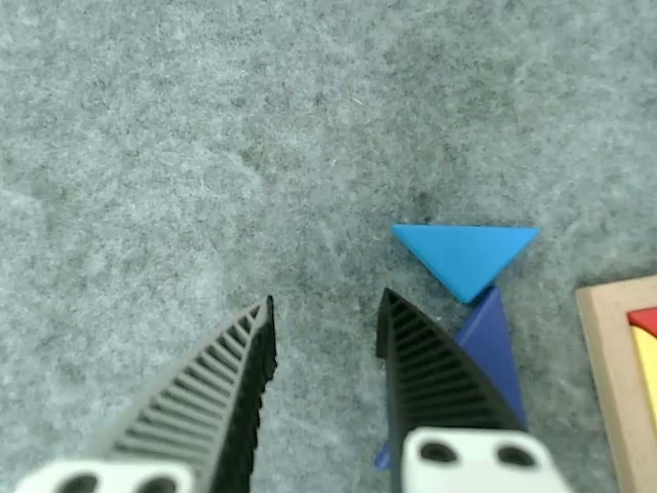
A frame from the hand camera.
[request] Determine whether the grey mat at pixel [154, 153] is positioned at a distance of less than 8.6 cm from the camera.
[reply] no
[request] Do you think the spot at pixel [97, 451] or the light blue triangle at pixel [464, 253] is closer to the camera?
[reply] the spot at pixel [97, 451]
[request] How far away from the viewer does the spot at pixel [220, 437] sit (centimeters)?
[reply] 8.1 cm
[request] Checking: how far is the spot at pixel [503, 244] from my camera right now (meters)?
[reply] 0.148 m
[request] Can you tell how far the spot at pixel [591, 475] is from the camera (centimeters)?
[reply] 14.6 cm
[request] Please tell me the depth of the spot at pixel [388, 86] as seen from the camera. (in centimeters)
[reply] 16.7 cm
